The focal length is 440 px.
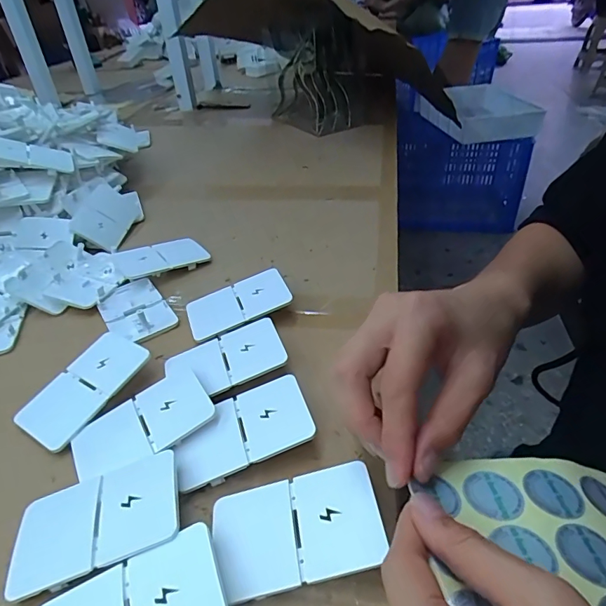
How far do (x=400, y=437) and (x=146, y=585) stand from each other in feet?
0.447

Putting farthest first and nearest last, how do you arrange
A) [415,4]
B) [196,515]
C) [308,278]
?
[415,4]
[308,278]
[196,515]

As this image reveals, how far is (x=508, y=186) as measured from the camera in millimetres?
1806

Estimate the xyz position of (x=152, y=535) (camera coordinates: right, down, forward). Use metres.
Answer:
(-0.075, 0.116, 0.219)

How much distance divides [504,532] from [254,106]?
2.958 ft

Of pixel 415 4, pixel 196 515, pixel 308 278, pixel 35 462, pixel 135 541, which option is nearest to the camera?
pixel 135 541

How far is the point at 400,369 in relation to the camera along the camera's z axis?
20.9 centimetres

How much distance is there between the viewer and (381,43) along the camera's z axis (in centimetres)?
82.4

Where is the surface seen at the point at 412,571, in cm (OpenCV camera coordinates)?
(3.8, 9.4, 15.4)

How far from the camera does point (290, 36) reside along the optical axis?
3.098ft

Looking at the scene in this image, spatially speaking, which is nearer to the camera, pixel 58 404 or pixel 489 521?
pixel 489 521

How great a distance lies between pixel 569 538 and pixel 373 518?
0.085m

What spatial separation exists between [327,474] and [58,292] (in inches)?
11.89

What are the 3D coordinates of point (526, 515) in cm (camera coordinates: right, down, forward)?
(10.0, 9.5, 19.7)

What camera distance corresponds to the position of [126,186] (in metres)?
0.606

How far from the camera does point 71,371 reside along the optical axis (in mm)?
321

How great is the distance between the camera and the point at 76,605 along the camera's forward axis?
0.674 feet

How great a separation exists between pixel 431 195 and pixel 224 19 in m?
1.246

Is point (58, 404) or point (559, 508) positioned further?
point (58, 404)

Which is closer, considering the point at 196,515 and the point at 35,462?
the point at 196,515

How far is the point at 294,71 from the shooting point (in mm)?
819

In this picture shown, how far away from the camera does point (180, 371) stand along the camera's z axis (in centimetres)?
31.5

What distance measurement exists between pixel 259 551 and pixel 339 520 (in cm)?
4.3
